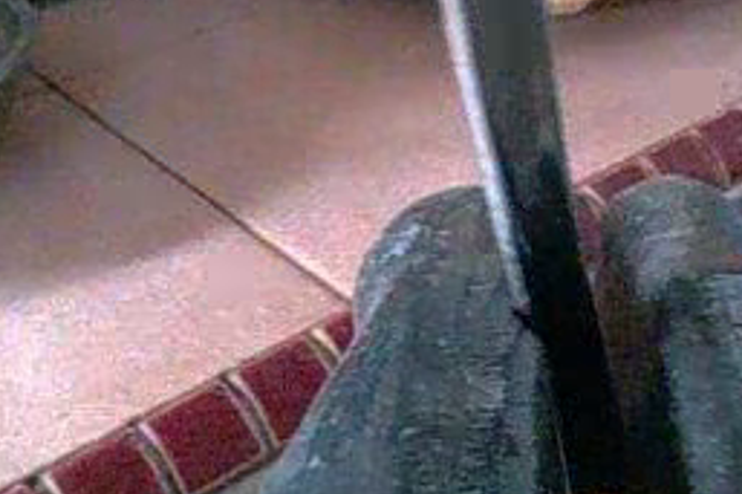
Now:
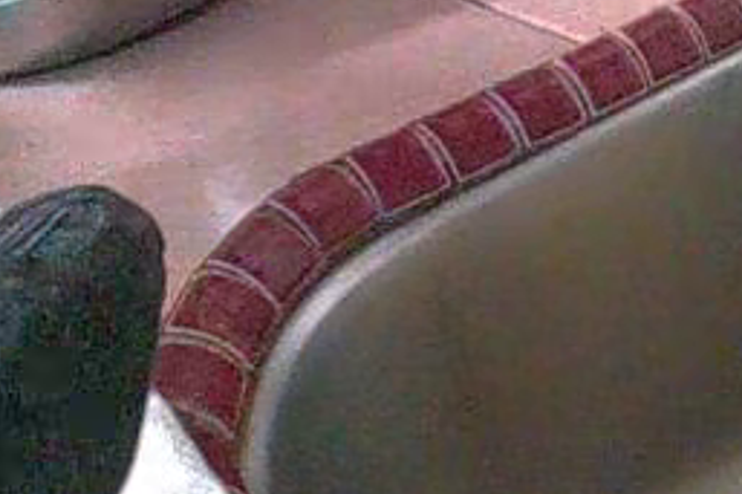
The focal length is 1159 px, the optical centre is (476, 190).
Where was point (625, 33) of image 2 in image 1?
hidden
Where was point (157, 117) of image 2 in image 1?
out of view
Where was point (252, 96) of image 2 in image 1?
out of view
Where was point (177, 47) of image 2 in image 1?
out of view
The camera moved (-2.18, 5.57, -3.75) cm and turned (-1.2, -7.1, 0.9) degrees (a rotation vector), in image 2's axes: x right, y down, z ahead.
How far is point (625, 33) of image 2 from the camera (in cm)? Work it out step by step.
Match in image 1: hidden, so can't triangulate
Depth ≈ 29.2 cm
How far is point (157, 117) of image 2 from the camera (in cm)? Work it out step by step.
Match in image 1: out of view, so can't triangulate
Depth ≈ 30.3 cm
